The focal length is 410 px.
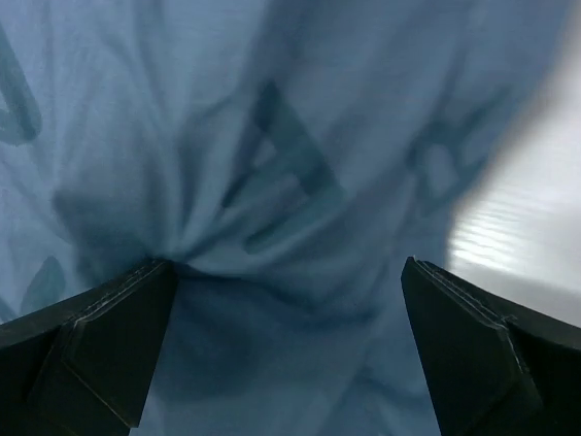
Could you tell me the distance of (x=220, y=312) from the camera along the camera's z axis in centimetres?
15.4

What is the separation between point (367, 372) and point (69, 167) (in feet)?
0.474

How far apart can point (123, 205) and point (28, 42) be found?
0.068 metres

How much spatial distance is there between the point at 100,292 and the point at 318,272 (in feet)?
0.259

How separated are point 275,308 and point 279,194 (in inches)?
1.83

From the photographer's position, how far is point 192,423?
0.156 metres

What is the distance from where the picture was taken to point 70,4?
13.5 centimetres

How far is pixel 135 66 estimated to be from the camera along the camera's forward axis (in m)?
0.131

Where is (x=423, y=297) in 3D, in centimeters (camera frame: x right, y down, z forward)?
(4.4, 2.6, 12.9)

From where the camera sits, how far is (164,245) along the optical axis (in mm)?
144

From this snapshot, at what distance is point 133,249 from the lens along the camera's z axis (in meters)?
0.146

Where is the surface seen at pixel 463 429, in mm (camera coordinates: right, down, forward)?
(45, 55, 101)

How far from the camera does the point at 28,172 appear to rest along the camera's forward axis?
0.480 ft

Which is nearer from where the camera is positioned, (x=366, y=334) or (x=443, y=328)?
(x=443, y=328)

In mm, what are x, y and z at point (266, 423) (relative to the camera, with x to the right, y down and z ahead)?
(-10, 86, 165)

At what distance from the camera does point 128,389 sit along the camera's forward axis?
0.108 metres

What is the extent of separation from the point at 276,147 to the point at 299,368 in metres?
0.091

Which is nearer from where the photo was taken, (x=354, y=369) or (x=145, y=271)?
(x=145, y=271)

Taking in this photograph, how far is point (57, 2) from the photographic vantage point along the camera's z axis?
5.35 inches

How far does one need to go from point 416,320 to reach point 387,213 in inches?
1.63
